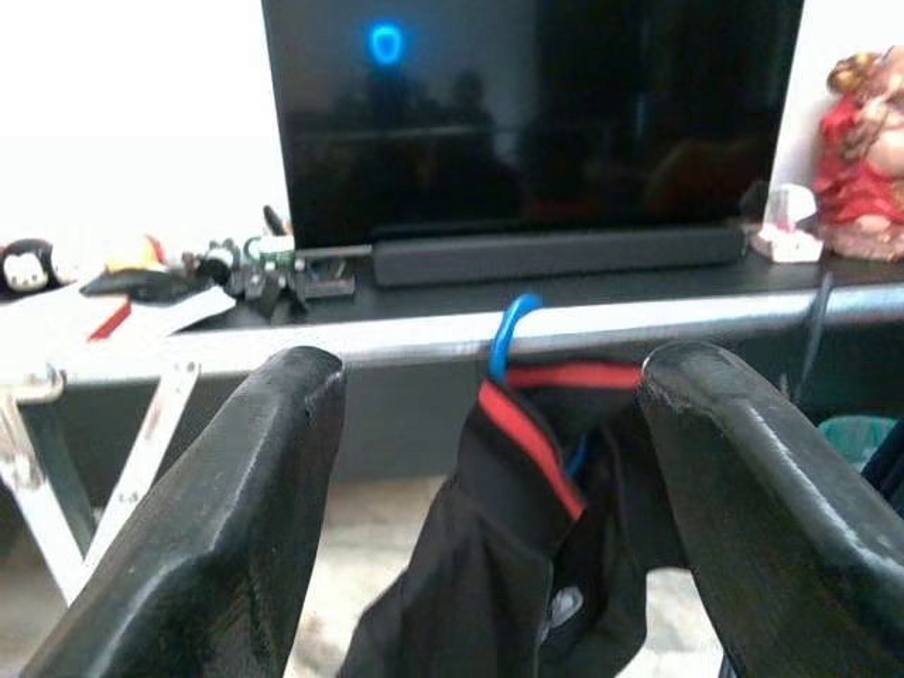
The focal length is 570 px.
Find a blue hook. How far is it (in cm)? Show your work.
Pixel: (526, 304)
Edge pixels: (490, 373), (531, 294)
Size in the image = sqrt((531 - 490)^2 + (373 - 294)^2) = 89 px
Actual size: about 4.6 cm
Distance = focal length * actual size / size in the image = 570 * 4.6 / 89 = 29.5 cm
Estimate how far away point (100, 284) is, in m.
1.01
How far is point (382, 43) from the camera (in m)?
1.05
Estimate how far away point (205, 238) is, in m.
1.26
